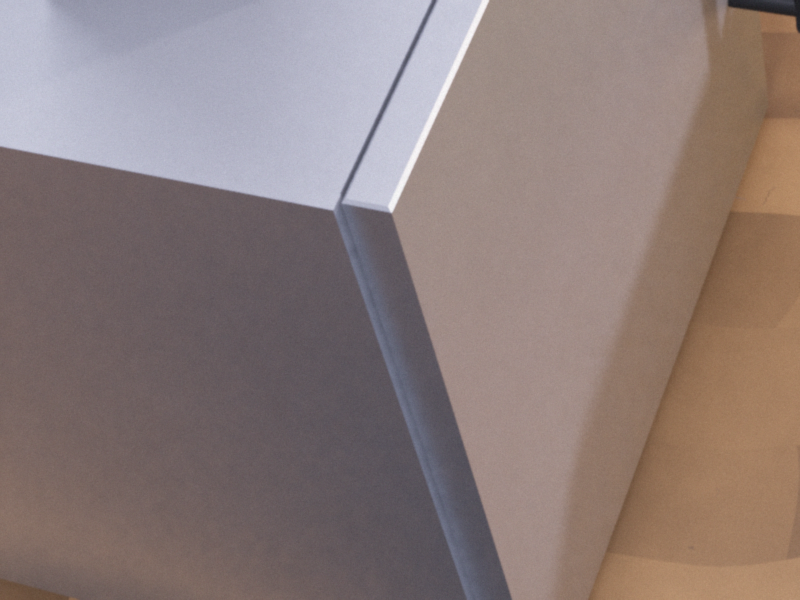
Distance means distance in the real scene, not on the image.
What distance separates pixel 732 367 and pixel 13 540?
27.8 centimetres

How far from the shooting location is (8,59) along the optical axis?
0.65m

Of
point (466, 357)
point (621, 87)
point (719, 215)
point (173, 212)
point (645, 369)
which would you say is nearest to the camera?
point (173, 212)

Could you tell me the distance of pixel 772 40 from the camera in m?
0.99

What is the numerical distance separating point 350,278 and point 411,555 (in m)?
0.16

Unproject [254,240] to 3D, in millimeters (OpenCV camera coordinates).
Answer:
(-39, -16, 624)

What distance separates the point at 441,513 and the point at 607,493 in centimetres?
13.7

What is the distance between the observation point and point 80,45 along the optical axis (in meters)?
0.65

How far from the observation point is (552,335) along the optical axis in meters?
0.74

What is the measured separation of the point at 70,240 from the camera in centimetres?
66.1

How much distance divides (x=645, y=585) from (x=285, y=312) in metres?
0.25

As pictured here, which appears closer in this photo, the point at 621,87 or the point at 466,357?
the point at 466,357

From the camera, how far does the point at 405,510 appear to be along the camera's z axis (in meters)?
0.72

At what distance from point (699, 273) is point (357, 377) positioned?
27.7 cm

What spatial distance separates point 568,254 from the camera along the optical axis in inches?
29.31

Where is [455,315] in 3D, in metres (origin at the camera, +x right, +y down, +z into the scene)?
(0.015, 0.004, 0.656)

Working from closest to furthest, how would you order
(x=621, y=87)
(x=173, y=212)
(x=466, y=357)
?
(x=173, y=212) → (x=466, y=357) → (x=621, y=87)

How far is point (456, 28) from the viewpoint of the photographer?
0.63m

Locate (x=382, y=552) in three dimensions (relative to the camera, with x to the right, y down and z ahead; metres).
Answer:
(-0.006, 0.081, 0.757)

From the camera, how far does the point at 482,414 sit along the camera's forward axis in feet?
2.28

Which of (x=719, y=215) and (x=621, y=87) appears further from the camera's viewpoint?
(x=719, y=215)

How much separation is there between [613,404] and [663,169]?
0.279ft
